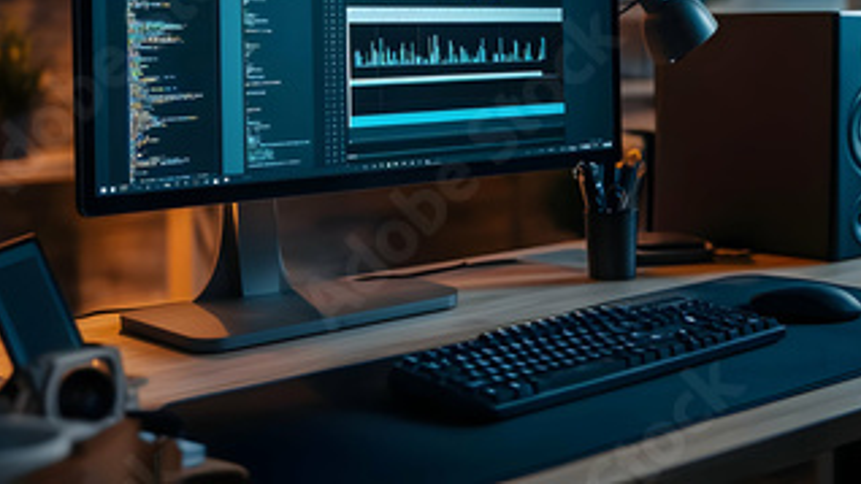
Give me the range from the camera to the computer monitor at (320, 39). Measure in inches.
approximately 78.2in
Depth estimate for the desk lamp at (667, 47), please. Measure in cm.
approximately 222.7cm
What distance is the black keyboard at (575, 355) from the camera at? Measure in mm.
approximately 1778mm
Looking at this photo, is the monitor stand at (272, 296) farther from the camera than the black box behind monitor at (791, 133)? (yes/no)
no
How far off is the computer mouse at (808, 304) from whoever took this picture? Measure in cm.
approximately 198.7cm
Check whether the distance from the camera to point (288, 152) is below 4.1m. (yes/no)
yes
